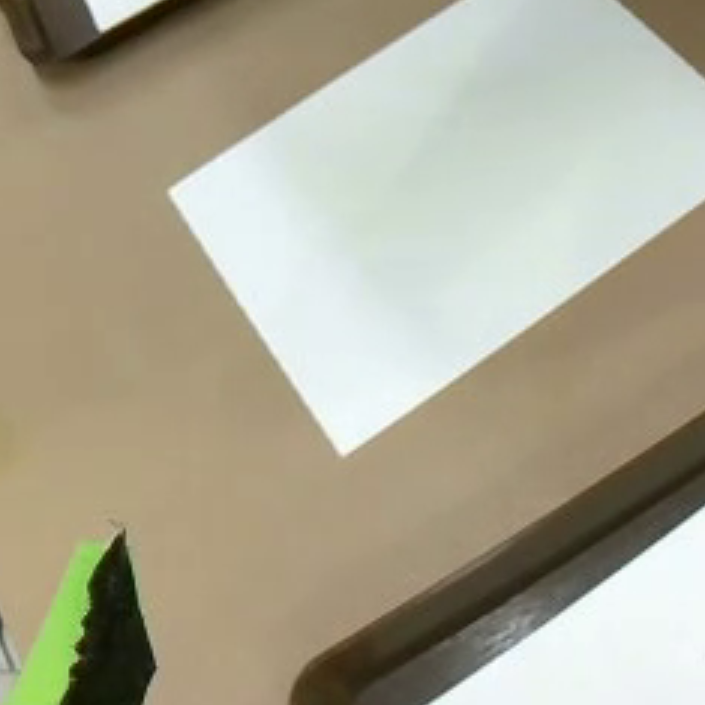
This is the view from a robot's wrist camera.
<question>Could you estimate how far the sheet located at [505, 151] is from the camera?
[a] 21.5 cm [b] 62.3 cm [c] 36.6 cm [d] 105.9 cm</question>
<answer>[b] 62.3 cm</answer>
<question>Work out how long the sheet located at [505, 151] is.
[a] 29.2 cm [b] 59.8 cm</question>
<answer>[a] 29.2 cm</answer>
